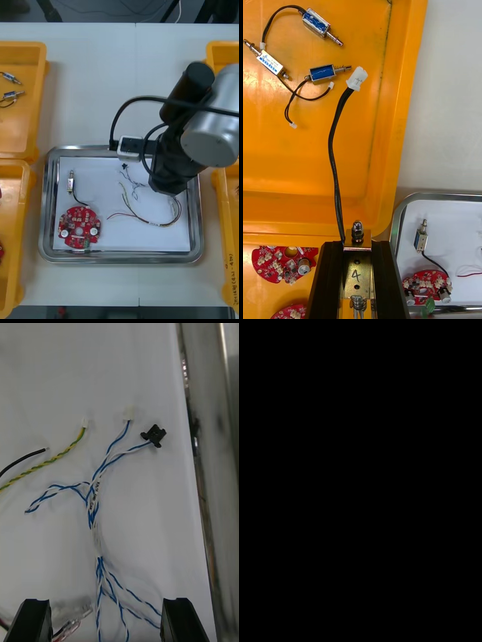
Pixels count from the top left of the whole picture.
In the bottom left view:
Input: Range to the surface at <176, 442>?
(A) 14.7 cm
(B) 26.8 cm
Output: A
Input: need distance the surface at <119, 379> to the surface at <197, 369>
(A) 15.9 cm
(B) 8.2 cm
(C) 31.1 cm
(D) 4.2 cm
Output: D
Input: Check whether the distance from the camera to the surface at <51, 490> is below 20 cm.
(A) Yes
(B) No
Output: A
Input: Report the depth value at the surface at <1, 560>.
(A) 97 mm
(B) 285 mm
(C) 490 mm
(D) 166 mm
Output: D
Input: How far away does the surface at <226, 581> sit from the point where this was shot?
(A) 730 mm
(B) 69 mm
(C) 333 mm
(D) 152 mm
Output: D
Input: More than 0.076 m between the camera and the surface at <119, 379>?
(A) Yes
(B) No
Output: A
